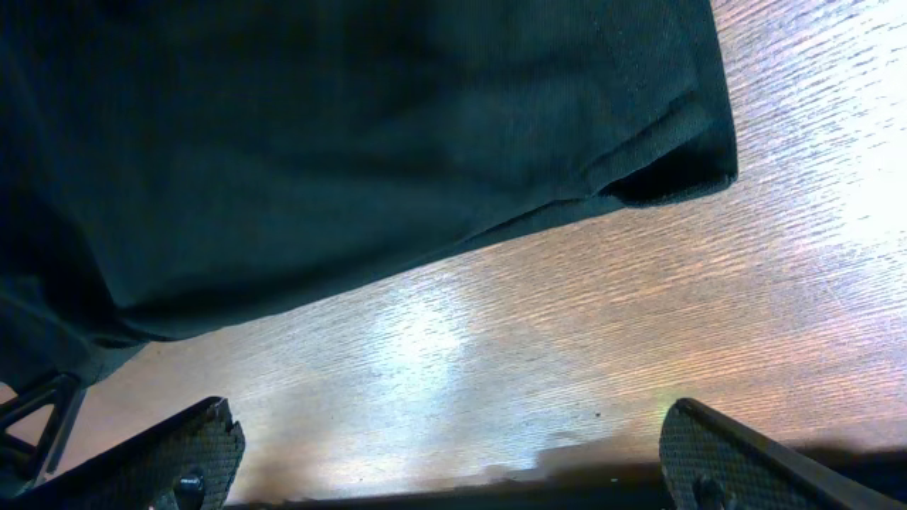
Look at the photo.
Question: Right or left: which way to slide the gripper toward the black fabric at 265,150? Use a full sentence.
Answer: Relative to the gripper, the black fabric at 265,150 is on the left.

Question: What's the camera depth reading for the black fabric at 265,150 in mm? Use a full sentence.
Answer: The range from the camera to the black fabric at 265,150 is 203 mm.

